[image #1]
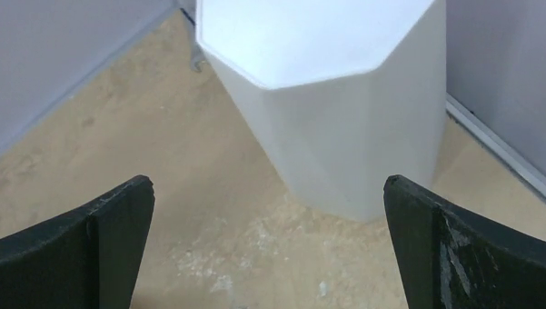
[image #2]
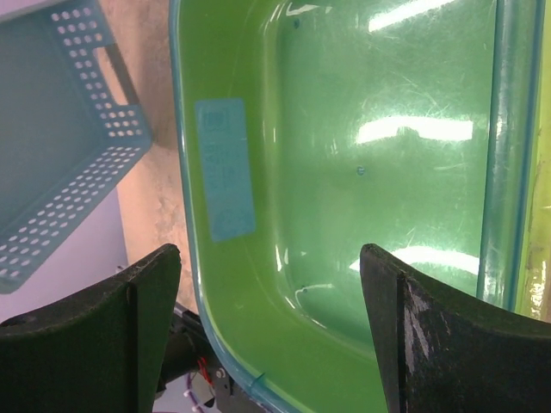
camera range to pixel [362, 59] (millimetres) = 283
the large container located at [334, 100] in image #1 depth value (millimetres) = 240
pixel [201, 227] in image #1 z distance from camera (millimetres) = 523
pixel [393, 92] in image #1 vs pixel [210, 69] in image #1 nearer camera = pixel [393, 92] in image #1
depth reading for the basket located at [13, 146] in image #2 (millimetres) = 415
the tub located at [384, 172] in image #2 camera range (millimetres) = 286
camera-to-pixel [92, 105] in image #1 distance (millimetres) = 644
